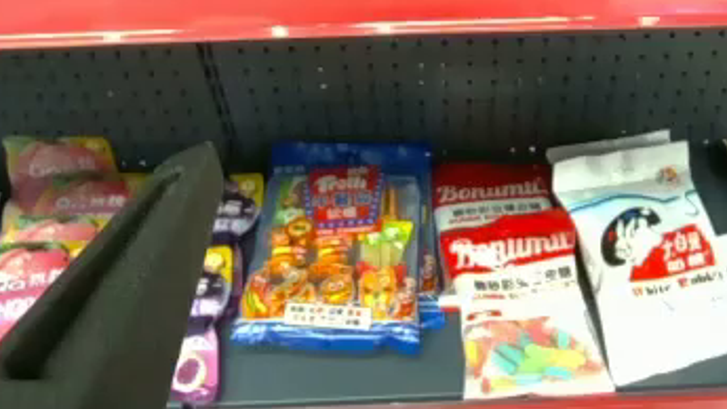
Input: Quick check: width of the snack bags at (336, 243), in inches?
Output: 6.4
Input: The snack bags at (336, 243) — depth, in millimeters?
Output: 649
